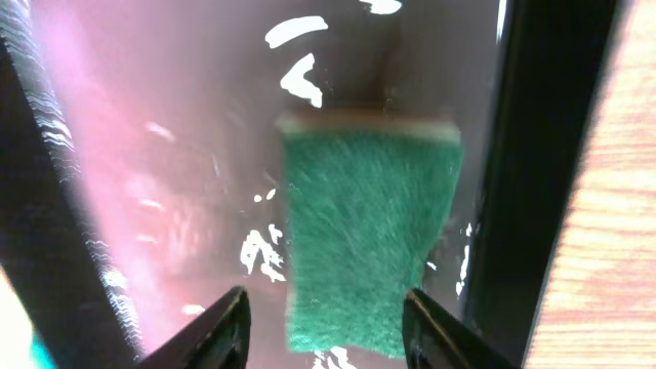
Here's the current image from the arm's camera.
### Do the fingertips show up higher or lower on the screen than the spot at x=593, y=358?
higher

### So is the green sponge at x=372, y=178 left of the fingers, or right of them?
right

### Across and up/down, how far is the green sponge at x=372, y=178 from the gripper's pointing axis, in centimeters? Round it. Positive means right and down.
2, -2

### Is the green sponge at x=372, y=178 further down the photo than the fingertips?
no

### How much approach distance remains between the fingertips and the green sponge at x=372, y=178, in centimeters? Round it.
4

